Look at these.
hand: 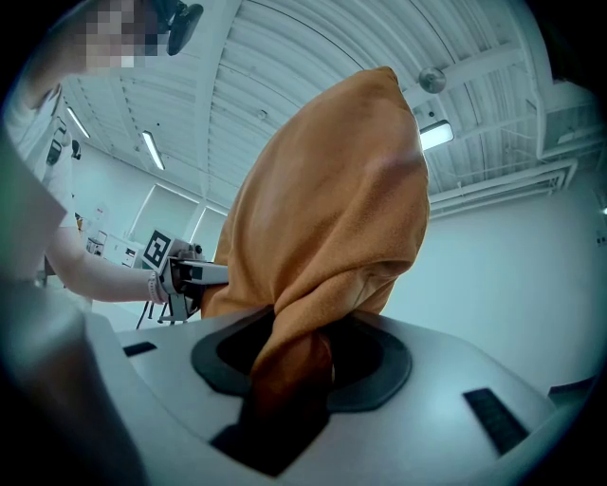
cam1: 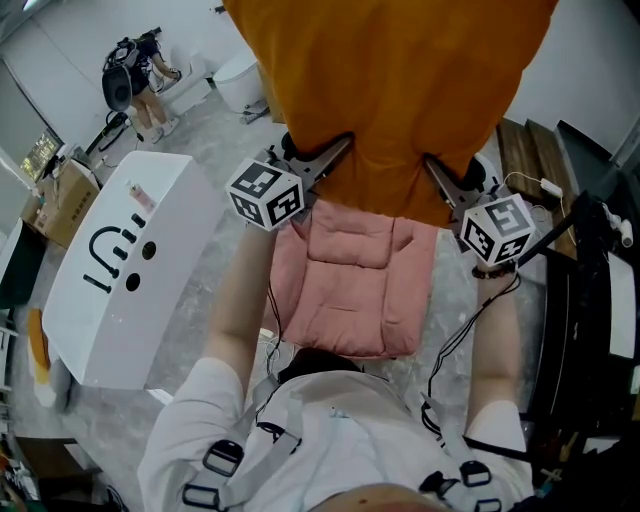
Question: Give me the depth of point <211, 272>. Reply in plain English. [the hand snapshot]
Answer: The range from the camera to point <211, 272> is 17 centimeters.

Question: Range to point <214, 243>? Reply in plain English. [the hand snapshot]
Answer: Point <214, 243> lies at roughly 378 centimeters from the camera.

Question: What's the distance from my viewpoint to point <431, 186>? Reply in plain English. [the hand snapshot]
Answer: Point <431, 186> has a depth from the camera of 158 centimeters.

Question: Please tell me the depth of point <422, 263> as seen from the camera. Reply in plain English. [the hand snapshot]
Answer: Measured from the camera, point <422, 263> is 164 centimeters away.

